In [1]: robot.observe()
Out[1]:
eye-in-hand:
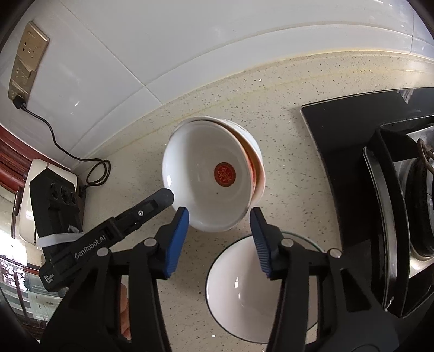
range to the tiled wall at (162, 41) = 0.171 m
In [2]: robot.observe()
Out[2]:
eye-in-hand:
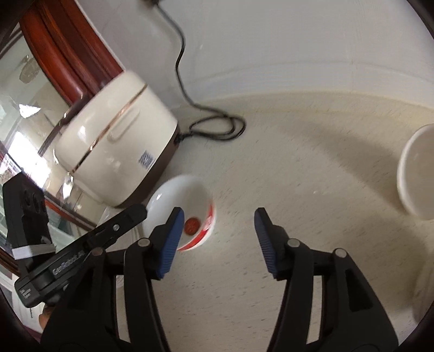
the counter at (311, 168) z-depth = 0.210 m
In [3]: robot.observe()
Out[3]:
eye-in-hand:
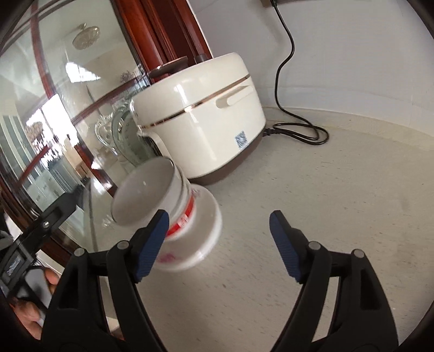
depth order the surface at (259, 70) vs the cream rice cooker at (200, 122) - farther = the surface at (259, 70)
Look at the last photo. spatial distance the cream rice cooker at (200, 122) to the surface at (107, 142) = 0.353 m
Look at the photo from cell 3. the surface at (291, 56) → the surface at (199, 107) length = 0.227 m
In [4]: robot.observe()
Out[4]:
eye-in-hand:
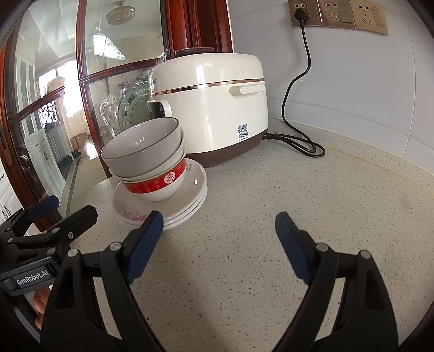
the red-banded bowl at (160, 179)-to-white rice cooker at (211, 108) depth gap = 0.073 m
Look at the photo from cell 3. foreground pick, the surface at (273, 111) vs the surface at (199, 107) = the surface at (199, 107)
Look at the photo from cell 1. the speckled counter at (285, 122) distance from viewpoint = 0.223 m
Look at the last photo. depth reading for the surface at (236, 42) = 0.412 m
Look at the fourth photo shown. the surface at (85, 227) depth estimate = 0.092 m
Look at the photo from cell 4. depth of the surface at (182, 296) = 0.123 m
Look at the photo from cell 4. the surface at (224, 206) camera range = 0.230 m
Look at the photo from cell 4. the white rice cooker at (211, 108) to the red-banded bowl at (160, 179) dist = 0.144 m
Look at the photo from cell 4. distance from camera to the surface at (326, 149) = 0.343 m
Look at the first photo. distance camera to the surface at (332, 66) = 0.200 m
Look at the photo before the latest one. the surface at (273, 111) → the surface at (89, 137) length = 0.522 m
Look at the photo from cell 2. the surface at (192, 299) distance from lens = 0.169 m
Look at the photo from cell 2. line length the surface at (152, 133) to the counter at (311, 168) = 0.274 m
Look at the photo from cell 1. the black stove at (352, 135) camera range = 0.168 m
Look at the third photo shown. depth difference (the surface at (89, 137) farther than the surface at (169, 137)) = 0.110 m
